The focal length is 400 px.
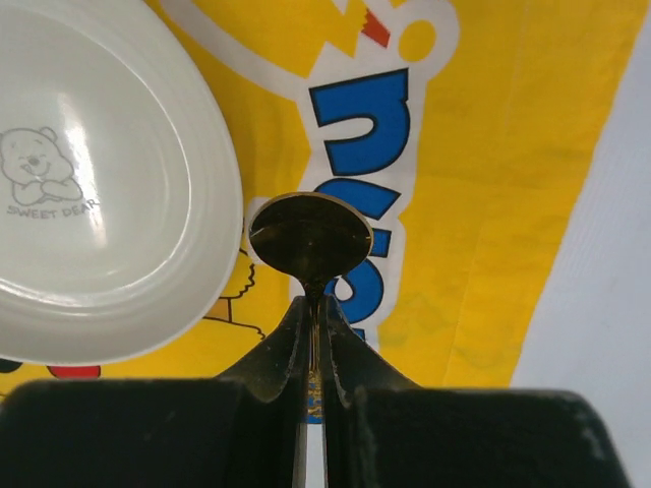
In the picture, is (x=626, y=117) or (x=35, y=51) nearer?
(x=35, y=51)

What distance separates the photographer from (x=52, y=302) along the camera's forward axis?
220mm

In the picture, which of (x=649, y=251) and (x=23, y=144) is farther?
(x=649, y=251)

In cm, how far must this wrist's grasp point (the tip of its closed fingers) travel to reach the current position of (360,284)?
7.9

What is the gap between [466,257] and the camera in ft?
0.72

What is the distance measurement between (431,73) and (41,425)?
181mm

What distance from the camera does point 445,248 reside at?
0.21 metres

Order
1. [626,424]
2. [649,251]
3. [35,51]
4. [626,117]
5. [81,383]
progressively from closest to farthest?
[81,383], [35,51], [626,117], [649,251], [626,424]

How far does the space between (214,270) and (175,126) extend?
70 mm

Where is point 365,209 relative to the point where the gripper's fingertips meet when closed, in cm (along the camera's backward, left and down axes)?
(-5.4, -2.4, -3.9)

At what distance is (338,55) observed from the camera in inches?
6.62

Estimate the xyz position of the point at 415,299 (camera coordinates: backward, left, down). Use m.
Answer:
(-0.231, -0.052, 0.030)

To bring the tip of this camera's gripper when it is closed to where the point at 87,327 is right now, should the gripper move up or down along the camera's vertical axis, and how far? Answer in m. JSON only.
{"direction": "down", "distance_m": 0.025}

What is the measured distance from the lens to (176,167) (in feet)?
0.62

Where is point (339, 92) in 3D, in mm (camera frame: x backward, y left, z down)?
(-175, -6, -69)

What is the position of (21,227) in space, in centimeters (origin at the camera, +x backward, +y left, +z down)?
(-19.9, 15.3, -1.0)

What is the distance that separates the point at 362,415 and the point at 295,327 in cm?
7.3

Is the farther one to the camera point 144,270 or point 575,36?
point 144,270

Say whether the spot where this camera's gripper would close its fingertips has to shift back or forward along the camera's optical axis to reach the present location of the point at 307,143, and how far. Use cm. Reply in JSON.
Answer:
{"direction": "forward", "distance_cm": 3.7}

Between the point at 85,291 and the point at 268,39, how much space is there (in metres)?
0.17

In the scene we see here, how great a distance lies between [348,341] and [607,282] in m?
0.21

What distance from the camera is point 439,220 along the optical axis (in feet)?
0.68

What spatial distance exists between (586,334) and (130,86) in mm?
291

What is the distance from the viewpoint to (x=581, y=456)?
3.0 centimetres

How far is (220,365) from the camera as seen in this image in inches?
9.92

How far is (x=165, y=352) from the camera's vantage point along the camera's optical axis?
24.5cm

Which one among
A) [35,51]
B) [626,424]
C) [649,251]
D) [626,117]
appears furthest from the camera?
[626,424]
